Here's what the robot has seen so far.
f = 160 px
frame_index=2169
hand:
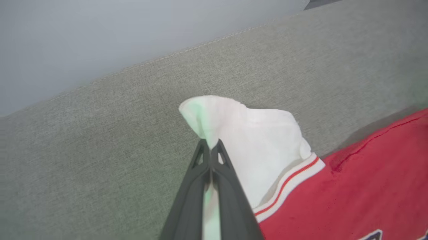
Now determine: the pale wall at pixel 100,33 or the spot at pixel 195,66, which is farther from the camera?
the pale wall at pixel 100,33
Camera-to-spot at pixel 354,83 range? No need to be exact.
0.21 m
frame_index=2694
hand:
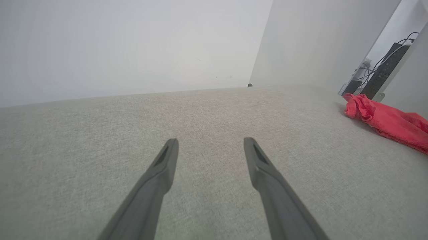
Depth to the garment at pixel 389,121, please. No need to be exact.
0.32 m
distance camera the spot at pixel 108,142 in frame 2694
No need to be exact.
0.21 m
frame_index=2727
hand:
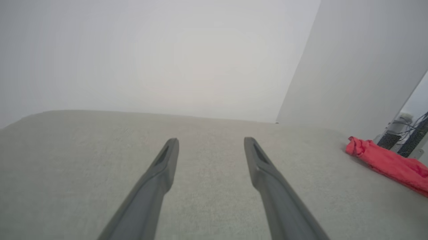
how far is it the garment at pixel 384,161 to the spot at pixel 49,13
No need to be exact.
1.05 m
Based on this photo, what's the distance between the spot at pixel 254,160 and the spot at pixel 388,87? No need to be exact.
1.24 m
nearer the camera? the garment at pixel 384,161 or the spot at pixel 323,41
the garment at pixel 384,161
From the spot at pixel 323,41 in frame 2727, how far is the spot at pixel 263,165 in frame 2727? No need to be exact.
0.84 m
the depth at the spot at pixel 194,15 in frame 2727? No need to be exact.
0.56 m
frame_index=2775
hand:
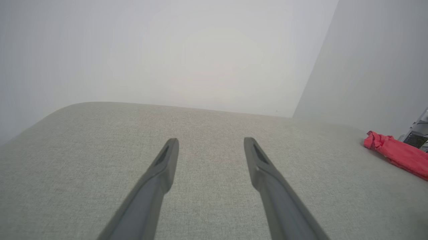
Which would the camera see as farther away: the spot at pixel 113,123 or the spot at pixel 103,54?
the spot at pixel 103,54
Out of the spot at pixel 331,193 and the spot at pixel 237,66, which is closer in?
the spot at pixel 331,193
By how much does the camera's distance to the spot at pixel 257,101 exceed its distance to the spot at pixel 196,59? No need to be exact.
0.12 m
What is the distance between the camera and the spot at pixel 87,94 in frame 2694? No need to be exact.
0.44 m
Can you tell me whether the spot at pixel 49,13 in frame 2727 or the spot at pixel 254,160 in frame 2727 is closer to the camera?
the spot at pixel 254,160 in frame 2727
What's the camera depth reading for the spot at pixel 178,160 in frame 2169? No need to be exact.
0.17 m
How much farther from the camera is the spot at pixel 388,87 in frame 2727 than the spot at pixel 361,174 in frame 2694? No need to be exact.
0.64 m
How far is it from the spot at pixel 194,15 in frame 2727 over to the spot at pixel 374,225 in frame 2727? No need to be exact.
0.70 m
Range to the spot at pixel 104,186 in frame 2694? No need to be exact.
0.16 m
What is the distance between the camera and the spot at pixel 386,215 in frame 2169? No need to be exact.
0.16 m
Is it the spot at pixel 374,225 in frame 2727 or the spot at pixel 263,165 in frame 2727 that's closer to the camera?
the spot at pixel 263,165 in frame 2727
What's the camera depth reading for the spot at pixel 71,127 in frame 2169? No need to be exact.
0.18 m
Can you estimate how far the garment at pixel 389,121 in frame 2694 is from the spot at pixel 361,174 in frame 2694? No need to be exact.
0.20 m
